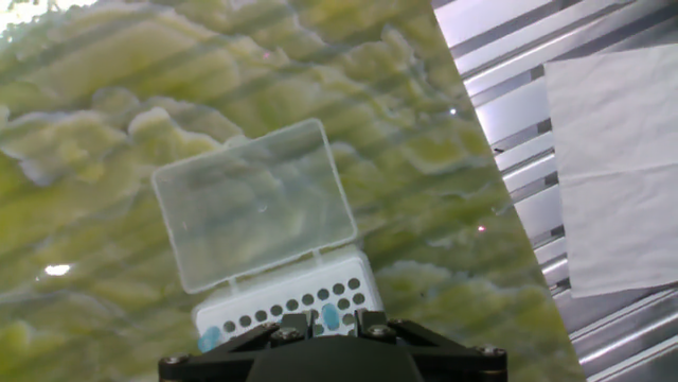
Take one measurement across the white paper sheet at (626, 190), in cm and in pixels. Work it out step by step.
Actual span ≈ 18.0 cm
Edge pixels: (610, 54), (638, 286)
Span in the image = sqrt((638 - 610)^2 + (286 - 54)^2) = 234 px
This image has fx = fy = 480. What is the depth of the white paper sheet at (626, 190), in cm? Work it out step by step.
Distance = focal length * actual span / span in the image = 480 * 18.0 / 234 = 36.9 cm
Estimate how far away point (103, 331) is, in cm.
35.7
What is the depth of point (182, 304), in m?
0.36
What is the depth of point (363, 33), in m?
0.35
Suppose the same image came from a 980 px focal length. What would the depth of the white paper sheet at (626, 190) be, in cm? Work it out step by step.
Distance = focal length * actual span / span in the image = 980 * 18.0 / 234 = 75.4 cm
